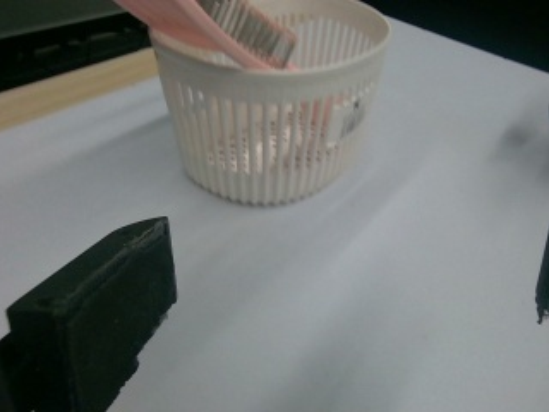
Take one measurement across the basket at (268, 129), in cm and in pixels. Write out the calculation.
Physical size ≈ 13.7 cm
Opposite edges: (173, 129), (379, 71)
Size in pixels = √((379 − 173)² + (129 − 71)²) = 214 px
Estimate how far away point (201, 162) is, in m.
0.242
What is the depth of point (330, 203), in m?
0.274
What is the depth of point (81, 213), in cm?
24.0
